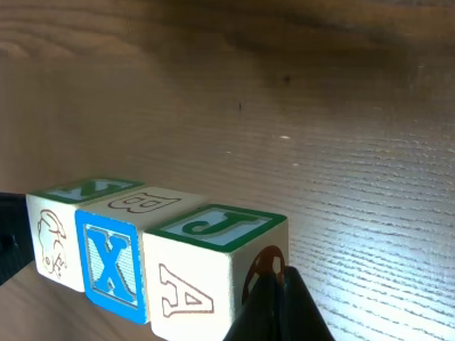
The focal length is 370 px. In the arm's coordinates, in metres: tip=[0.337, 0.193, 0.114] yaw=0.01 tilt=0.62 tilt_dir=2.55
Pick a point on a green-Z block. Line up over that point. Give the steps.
Green-Z block: at (218, 227)
Where the gripper would land: (385, 211)
Offset right in the picture ~ -0.015 m
Offset up in the picture ~ 0.017 m, ignoring height (the point only appears below the landing spot because of the viewpoint)
Picture right, in the arm's axes = (cos(yaw), sin(yaw)) = (cos(0.01), sin(0.01)) = (1.000, 0.010)
Picture up, in the arm's axes = (-sin(yaw), cos(yaw)) = (-0.010, 1.000)
Move = offset right * picture right + offset up * picture up = -0.015 * (1.000, 0.010) + 0.017 * (-0.010, 1.000) = (-0.015, 0.017) m
Goal = tip + move = (0.337, 0.193) + (-0.015, 0.017) = (0.322, 0.210) m
Distance to move = sqrt((-0.015)**2 + 0.017**2) = 0.023 m
Lined up already (within 0.02 m)? 0.023 >= 0.02, so no
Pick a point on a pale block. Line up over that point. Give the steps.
Pale block: at (53, 203)
Where the gripper would land: (385, 211)
Offset right in the picture ~ -0.072 m
Offset up in the picture ~ 0.020 m
Picture right, in the arm's axes = (cos(yaw), sin(yaw)) = (cos(0.01), sin(0.01)) = (1.000, 0.010)
Picture up, in the arm's axes = (-sin(yaw), cos(yaw)) = (-0.010, 1.000)
Move = offset right * picture right + offset up * picture up = -0.072 * (1.000, 0.010) + 0.020 * (-0.010, 1.000) = (-0.072, 0.019) m
Goal = tip + move = (0.337, 0.193) + (-0.072, 0.019) = (0.265, 0.212) m
Distance to move = sqrt((-0.072)**2 + 0.019**2) = 0.074 m
Lined up already (within 0.02 m)? 0.074 >= 0.02, so no
